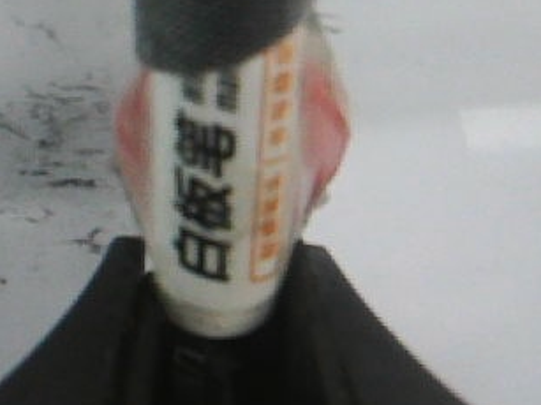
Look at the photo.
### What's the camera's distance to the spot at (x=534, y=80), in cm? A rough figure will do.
16

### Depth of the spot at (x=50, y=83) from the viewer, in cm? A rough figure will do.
15

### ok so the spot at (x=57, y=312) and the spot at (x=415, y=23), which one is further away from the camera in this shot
spot at (x=57, y=312)

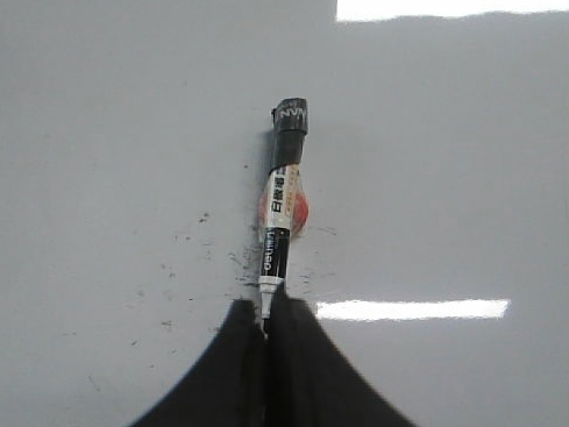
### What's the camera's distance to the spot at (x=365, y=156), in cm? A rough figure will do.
36

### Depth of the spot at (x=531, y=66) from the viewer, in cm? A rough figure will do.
37

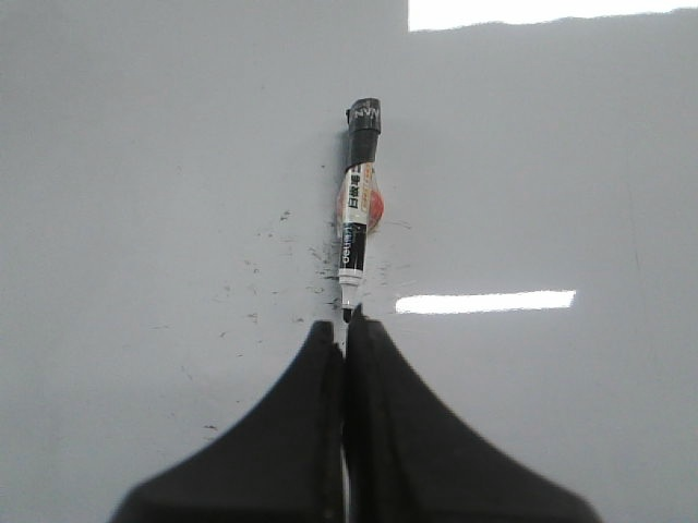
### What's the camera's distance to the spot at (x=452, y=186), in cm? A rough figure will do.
35

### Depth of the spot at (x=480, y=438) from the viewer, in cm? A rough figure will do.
8

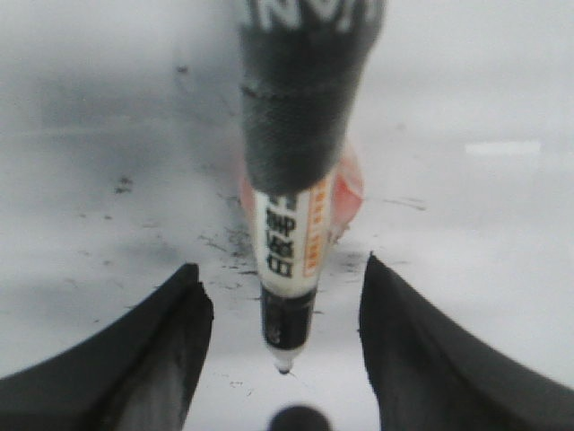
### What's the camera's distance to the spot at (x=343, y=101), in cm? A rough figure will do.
8

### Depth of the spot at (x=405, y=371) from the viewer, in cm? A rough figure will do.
9

